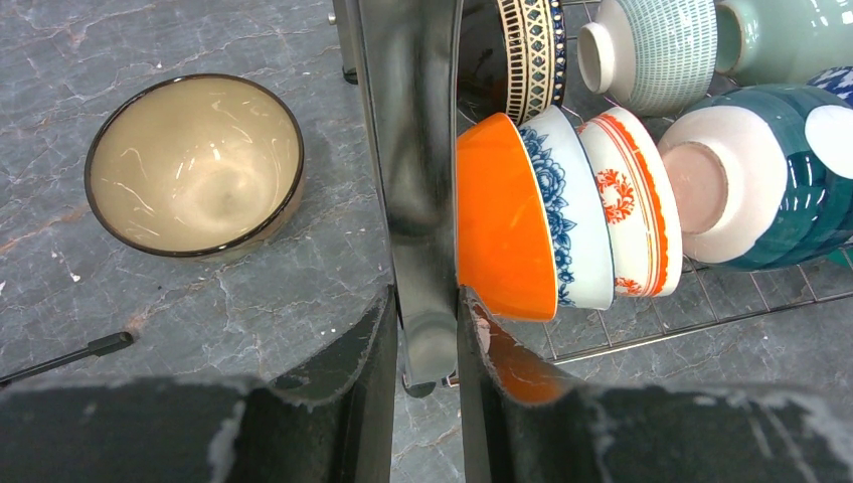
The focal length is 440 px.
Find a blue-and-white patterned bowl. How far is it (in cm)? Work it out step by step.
Pixel: (552, 143)
Edges: (547, 109), (593, 307)
Size in the image = sqrt((593 - 547)^2 + (307 - 109)^2) = 203 px
True size ≈ 10.3 cm
Depth = focal length * true size / size in the image = 440 * 10.3 / 203 = 22.3 cm
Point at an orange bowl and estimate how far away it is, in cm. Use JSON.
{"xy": [505, 251], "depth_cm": 19.6}
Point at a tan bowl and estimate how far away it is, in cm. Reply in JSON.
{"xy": [196, 156], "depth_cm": 31.2}
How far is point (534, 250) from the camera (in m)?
0.191
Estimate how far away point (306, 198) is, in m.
0.336
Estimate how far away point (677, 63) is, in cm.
26.7
